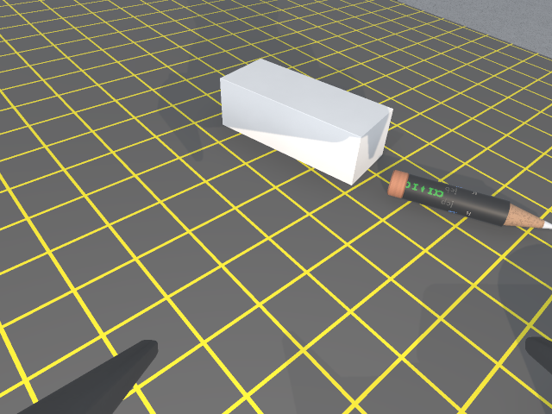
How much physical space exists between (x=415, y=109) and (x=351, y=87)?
0.07 m

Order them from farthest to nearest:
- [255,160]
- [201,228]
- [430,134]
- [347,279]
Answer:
[430,134] > [255,160] > [201,228] > [347,279]

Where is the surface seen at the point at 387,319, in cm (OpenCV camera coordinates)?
(6.1, 6.2, 23.2)

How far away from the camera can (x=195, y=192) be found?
0.30 metres

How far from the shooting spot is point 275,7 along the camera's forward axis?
0.60m

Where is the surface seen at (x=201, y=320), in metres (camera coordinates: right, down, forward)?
(-0.039, 0.060, 0.230)

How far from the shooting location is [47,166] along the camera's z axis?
0.32 metres

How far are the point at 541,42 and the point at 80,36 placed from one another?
2.60 metres

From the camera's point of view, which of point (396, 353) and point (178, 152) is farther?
point (178, 152)

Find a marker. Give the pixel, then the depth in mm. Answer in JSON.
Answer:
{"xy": [461, 201], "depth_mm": 284}

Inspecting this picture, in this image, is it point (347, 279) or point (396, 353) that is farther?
point (347, 279)

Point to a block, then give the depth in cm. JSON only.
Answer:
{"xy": [305, 118], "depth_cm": 30.9}

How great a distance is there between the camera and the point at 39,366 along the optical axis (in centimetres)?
21.0

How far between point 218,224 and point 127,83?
0.21 m

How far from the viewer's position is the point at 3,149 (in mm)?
333

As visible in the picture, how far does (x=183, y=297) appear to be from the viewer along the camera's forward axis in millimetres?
240

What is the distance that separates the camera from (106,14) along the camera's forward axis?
0.55 m

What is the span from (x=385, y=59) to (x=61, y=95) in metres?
0.34

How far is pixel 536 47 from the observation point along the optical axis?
2.25 metres
